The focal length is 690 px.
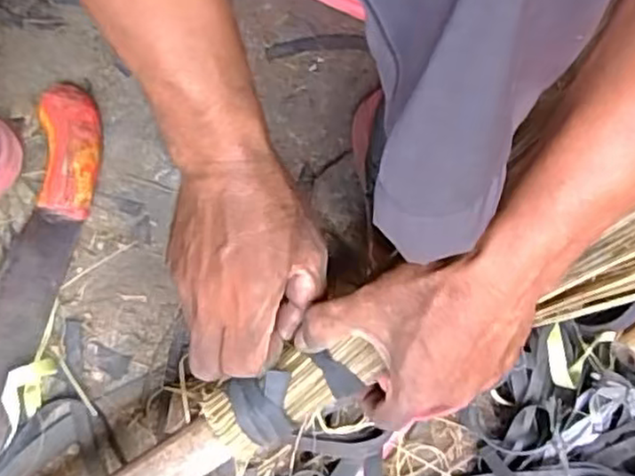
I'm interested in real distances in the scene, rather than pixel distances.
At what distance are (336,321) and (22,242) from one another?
1.037 ft

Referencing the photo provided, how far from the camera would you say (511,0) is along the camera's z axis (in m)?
0.201

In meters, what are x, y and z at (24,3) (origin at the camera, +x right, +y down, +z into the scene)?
(-0.280, -0.226, 0.700)

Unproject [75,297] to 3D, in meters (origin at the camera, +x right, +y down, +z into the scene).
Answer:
(-0.197, 0.049, 0.586)

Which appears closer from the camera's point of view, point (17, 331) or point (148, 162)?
point (17, 331)

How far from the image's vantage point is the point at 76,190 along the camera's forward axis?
1.971 feet

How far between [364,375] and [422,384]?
0.157 ft

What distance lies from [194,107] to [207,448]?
0.204 metres

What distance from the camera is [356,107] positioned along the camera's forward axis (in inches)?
22.78

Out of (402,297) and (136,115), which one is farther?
(136,115)

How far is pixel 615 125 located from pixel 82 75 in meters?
0.497

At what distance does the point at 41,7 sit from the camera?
27.32 inches

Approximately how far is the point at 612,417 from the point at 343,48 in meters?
0.395

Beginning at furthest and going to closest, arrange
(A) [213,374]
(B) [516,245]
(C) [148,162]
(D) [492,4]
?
(C) [148,162] → (A) [213,374] → (B) [516,245] → (D) [492,4]

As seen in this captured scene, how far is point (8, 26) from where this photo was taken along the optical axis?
0.693 metres

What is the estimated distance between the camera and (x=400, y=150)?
0.907 feet

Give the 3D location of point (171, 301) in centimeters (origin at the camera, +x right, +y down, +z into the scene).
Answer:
(-11.8, 5.2, 57.7)

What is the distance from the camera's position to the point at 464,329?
37.2 cm

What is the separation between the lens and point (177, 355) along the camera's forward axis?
1.820ft

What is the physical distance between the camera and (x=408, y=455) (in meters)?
0.572

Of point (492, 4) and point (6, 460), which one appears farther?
point (6, 460)

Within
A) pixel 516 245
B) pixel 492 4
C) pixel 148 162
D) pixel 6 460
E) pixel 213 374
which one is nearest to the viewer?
pixel 492 4
